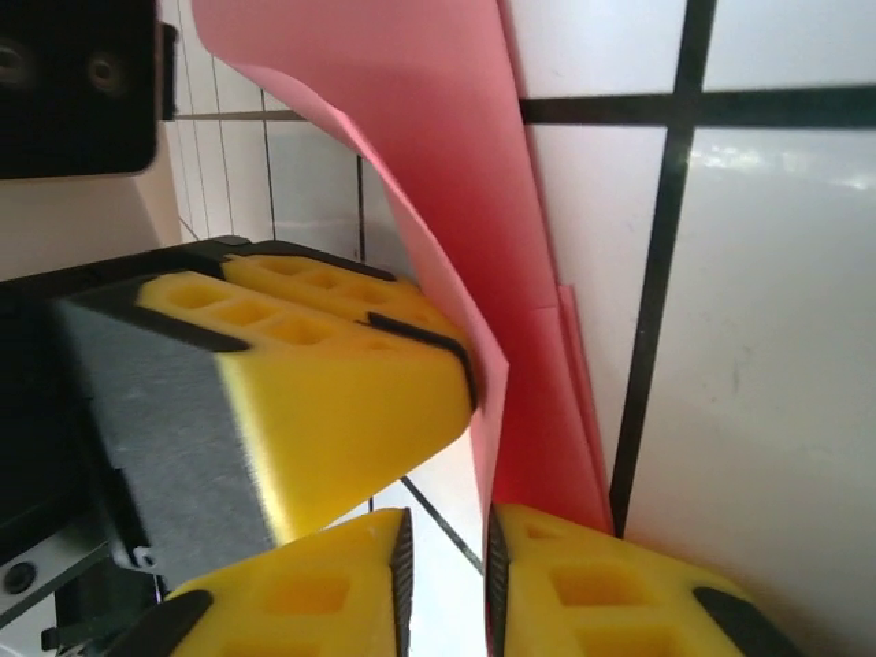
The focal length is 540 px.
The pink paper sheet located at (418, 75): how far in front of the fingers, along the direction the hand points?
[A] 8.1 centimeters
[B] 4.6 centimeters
[B]
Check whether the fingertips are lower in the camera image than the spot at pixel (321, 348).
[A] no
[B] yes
[B]
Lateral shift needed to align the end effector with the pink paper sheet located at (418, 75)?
Left: 0.6 centimeters.
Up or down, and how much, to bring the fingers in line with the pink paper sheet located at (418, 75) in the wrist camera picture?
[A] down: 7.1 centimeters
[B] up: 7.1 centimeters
[B]
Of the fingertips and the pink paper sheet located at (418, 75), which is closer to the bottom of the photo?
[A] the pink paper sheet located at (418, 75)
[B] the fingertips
[B]
